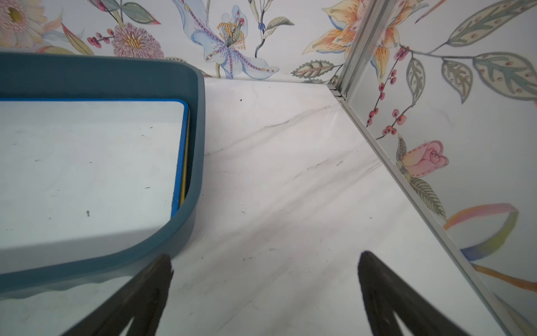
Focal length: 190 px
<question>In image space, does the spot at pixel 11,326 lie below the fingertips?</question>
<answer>Yes.</answer>
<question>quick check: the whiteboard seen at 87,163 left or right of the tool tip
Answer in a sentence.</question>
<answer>Compared with the jaws, the whiteboard seen at 87,163 is off to the left.</answer>
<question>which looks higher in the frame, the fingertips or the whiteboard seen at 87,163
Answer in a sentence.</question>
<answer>In the frame, the whiteboard seen at 87,163 appears higher than the fingertips.</answer>
